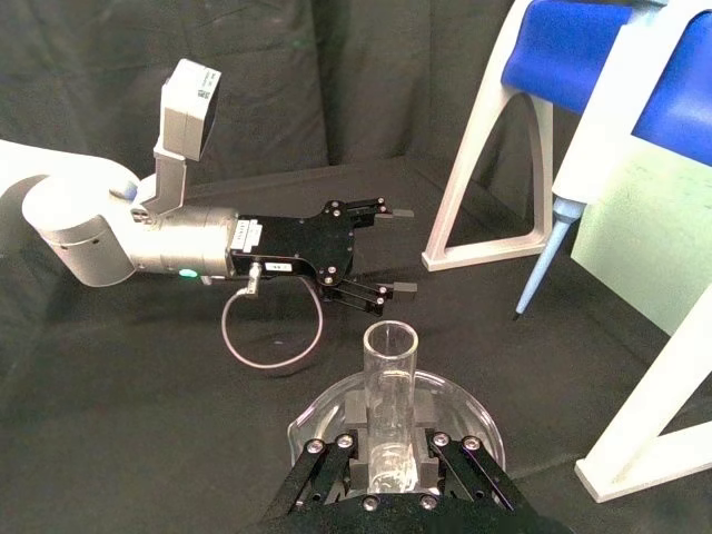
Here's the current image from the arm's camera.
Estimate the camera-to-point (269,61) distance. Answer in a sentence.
In this image, the depth of point (269,61) is roughly 664 millimetres.
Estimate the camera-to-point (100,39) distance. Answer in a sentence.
In this image, the depth of point (100,39) is roughly 611 millimetres.
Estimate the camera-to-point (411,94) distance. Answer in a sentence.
In this image, the depth of point (411,94) is roughly 750 millimetres.
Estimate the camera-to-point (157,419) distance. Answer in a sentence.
In this image, the depth of point (157,419) is roughly 355 millimetres.
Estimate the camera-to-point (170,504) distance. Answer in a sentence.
In this image, the depth of point (170,504) is roughly 298 millimetres.
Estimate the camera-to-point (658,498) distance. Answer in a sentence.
In this image, the depth of point (658,498) is roughly 290 millimetres.
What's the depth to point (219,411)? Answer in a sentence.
The camera sees point (219,411) at a depth of 360 millimetres.
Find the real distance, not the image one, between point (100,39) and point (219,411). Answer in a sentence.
Point (219,411) lies at a distance from point (100,39) of about 563 millimetres.
